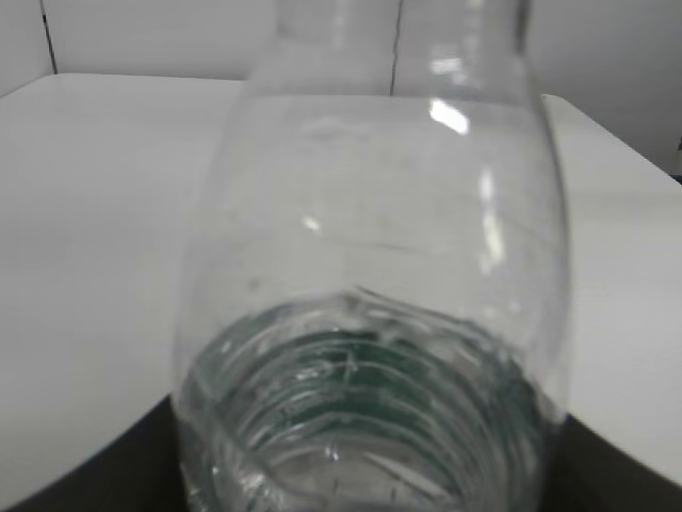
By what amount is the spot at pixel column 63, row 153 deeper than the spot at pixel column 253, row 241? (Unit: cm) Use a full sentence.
The difference in camera distance, the spot at pixel column 63, row 153 minus the spot at pixel column 253, row 241, is 10.6cm.
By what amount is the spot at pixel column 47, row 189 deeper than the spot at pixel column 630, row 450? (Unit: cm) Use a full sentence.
The difference in camera distance, the spot at pixel column 47, row 189 minus the spot at pixel column 630, row 450, is 16.3cm.
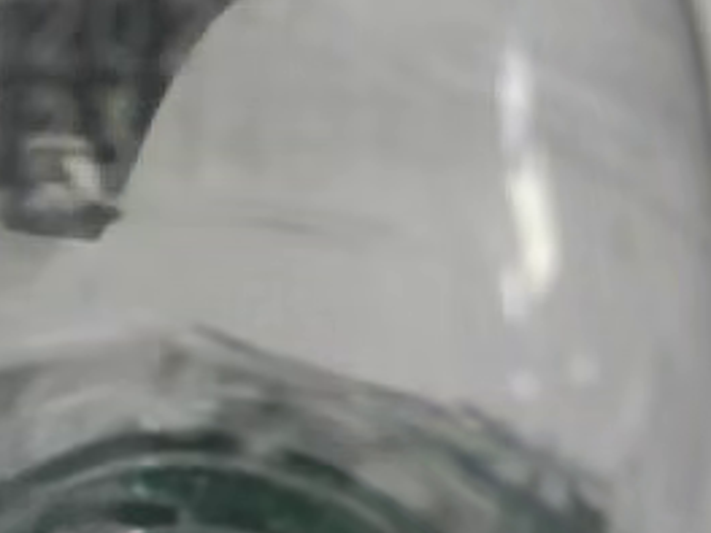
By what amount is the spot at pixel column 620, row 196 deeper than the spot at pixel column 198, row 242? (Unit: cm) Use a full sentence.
The difference in camera distance, the spot at pixel column 620, row 196 minus the spot at pixel column 198, row 242, is 5.1cm.
